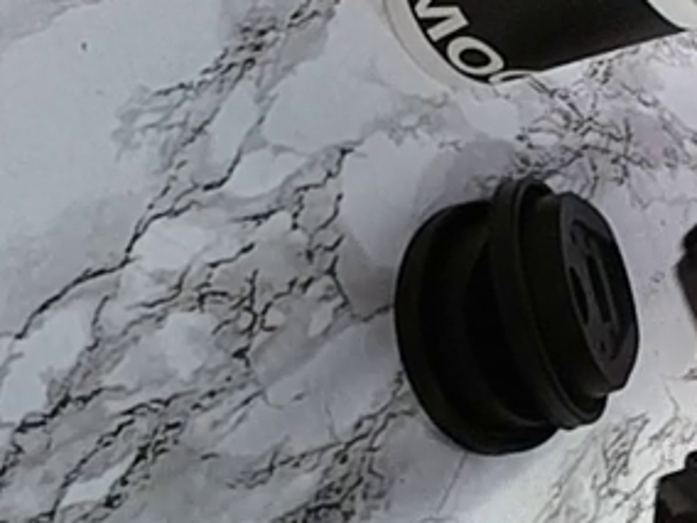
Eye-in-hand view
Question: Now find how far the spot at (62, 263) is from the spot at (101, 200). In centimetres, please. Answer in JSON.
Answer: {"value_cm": 2.1}

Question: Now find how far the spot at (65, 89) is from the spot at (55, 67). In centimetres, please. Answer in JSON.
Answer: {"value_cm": 0.7}

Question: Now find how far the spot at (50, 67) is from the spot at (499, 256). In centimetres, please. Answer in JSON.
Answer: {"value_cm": 14.2}

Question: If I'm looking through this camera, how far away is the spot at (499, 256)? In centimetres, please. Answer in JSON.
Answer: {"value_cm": 25.1}

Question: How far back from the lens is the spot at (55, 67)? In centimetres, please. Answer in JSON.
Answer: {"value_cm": 20.7}

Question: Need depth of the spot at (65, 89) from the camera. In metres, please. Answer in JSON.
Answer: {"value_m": 0.208}

